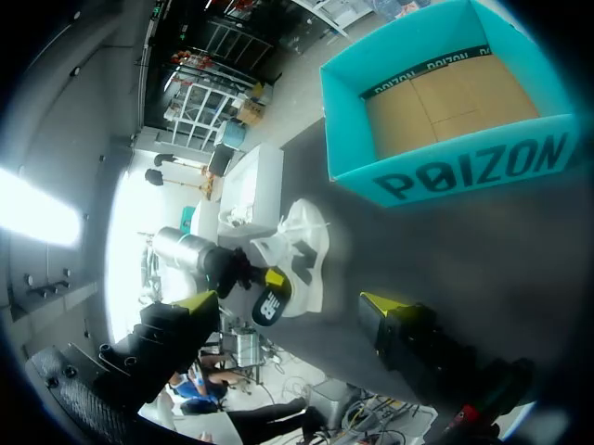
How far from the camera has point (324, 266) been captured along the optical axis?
1.475 ft

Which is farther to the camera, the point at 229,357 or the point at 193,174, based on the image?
the point at 193,174

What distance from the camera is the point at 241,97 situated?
2.787m

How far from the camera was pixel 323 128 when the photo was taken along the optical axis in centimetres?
52.4

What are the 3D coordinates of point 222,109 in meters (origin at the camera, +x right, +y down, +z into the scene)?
(-1.460, -2.426, 3.487)

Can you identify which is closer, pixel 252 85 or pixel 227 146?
pixel 227 146

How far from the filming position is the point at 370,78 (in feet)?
1.052

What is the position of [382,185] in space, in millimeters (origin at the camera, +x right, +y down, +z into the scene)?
(129, -53, 250)

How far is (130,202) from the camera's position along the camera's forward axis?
3369 mm

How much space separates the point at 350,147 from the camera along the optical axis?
0.302m

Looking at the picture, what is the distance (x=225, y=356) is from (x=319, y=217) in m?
3.204

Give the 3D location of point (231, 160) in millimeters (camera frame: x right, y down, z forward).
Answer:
(-569, -603, 1756)

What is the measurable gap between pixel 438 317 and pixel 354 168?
286 millimetres

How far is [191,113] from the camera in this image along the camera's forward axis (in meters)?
3.378

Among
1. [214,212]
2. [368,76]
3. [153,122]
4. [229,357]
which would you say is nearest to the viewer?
[368,76]

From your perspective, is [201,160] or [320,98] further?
[201,160]

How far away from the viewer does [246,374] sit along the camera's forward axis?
6.668ft

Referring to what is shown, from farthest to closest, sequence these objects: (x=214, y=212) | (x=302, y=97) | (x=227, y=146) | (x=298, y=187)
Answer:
(x=302, y=97) → (x=227, y=146) → (x=214, y=212) → (x=298, y=187)

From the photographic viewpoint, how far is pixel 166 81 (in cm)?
330.6

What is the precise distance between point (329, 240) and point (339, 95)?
322mm

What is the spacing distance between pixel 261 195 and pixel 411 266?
470 millimetres

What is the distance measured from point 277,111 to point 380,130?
8.885 feet

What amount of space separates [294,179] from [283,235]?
22.7 centimetres
